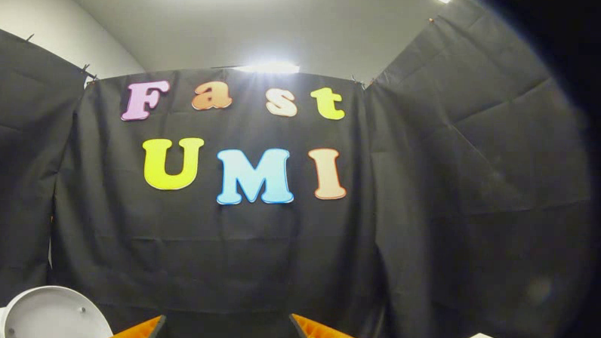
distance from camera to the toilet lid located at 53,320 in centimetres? About 20.7 cm
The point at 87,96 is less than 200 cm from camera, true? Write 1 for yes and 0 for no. 1
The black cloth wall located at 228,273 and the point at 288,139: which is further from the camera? The point at 288,139
